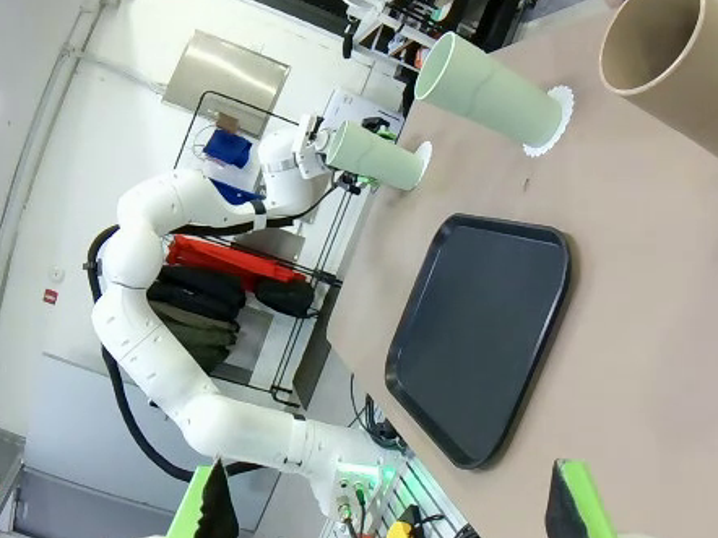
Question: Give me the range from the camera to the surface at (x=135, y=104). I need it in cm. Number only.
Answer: 410.0

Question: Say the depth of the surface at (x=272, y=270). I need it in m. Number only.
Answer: 4.196

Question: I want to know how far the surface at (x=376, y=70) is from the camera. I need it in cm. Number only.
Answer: 441.6

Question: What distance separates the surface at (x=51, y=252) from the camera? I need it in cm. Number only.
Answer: 410.3

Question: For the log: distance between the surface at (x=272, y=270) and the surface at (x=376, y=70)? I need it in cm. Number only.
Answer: 174.0

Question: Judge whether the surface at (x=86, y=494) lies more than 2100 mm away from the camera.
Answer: Yes

